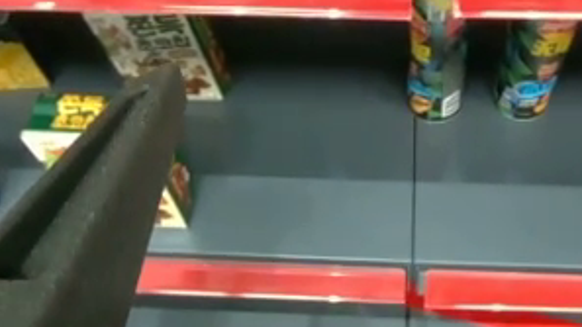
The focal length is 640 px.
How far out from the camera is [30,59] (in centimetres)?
79.2

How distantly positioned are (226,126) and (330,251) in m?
0.20

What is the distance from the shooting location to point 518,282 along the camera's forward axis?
0.65 metres

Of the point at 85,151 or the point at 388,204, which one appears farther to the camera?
the point at 388,204

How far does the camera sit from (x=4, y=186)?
2.514 ft

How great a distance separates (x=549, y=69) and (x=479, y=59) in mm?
134

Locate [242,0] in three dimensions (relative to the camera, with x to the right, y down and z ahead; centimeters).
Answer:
(-2.4, -8.2, 32.6)

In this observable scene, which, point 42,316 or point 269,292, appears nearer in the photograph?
point 42,316

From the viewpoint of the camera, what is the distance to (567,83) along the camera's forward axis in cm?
74.6

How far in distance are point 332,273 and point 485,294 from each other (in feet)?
0.53

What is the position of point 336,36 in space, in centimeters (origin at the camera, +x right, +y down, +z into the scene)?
(5.9, -16.5, 82.6)

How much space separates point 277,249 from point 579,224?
319mm

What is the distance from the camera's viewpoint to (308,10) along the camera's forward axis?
1.064 feet

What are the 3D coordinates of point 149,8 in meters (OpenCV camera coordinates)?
(-0.071, -0.080, 0.339)

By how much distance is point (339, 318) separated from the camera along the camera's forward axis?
1067 millimetres

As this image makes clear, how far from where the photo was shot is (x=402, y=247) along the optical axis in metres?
0.67

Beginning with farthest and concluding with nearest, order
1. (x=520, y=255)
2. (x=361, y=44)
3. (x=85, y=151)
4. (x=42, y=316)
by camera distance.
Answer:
1. (x=361, y=44)
2. (x=520, y=255)
3. (x=85, y=151)
4. (x=42, y=316)

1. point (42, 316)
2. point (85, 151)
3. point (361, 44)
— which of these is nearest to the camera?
point (42, 316)

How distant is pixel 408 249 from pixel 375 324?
1.422 ft

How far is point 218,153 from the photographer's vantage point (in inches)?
29.63

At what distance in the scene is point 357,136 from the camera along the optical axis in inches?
29.20

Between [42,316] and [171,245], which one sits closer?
[42,316]

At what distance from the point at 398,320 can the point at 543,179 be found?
1.455 feet
